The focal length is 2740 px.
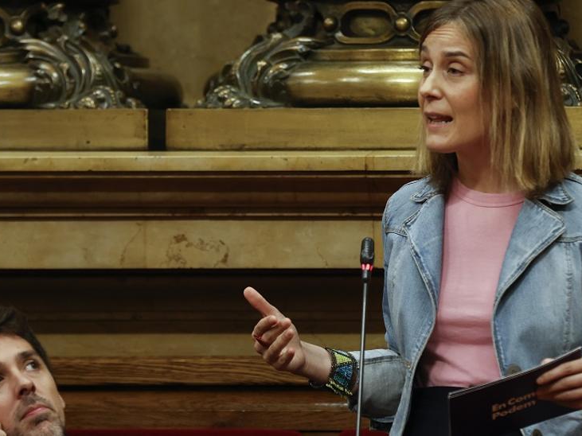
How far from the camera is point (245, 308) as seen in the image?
27.4ft

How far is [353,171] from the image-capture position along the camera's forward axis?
23.9 feet

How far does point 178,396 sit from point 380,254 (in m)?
1.13

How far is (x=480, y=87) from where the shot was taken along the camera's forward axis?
409cm

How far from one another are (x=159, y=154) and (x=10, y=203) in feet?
1.56

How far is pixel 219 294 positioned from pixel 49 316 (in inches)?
21.1

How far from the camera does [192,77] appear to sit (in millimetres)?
10135

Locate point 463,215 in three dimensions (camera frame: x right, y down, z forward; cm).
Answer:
(26, 0, 419)

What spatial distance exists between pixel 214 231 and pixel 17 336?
1.84m

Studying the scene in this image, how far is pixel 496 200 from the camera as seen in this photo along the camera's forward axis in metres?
4.17

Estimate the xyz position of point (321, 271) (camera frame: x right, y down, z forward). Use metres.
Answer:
(0.09, 0.16, 7.93)

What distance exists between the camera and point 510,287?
13.0ft

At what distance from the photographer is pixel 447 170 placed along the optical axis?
4315mm

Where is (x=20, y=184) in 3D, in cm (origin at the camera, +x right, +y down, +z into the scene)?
(-74, -9, 753)

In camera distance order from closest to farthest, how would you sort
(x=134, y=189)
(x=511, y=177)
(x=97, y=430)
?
(x=511, y=177) < (x=97, y=430) < (x=134, y=189)

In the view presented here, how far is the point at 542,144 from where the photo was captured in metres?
4.07

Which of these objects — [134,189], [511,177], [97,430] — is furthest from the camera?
[134,189]

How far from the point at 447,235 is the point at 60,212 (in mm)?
3581

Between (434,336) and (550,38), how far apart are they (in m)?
0.49

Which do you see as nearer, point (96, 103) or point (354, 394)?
point (354, 394)

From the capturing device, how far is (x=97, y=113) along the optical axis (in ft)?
27.0

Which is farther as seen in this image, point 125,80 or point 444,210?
point 125,80

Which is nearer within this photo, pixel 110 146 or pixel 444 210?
pixel 444 210
